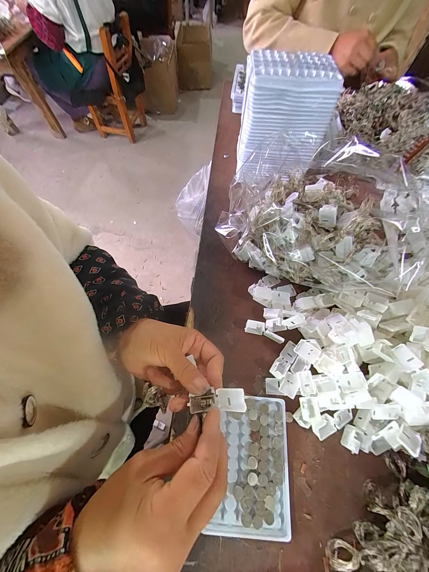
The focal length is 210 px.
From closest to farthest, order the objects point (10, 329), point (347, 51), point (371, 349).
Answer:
point (10, 329)
point (371, 349)
point (347, 51)

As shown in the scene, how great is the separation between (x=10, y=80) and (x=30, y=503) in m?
2.716

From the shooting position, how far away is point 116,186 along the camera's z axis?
1.373 meters

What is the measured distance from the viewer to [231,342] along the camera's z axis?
30.3 centimetres

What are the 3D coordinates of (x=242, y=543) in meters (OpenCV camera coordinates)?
(0.029, 0.268, 0.222)

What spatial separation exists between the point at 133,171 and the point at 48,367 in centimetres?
163.3

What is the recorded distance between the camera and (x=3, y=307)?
0.551 ft

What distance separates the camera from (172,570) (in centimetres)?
13.0

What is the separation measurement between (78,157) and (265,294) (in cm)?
175.1

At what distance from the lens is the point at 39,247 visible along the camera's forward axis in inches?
7.01

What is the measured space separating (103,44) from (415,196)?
1.633m

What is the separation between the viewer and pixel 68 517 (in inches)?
6.12

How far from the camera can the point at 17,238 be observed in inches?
6.56

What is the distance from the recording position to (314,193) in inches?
11.14

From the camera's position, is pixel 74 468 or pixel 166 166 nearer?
pixel 74 468

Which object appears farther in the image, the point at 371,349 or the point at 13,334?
the point at 371,349

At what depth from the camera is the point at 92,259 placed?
0.978ft

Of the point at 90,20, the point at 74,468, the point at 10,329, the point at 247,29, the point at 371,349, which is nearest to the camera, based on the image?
the point at 10,329

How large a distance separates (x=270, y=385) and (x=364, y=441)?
4.72 inches

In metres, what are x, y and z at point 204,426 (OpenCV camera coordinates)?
(-0.008, 0.116, 0.177)

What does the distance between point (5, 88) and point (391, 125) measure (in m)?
2.644

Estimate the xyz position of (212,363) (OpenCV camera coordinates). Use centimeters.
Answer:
(-0.2, 8.4, 23.1)

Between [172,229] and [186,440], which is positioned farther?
[172,229]
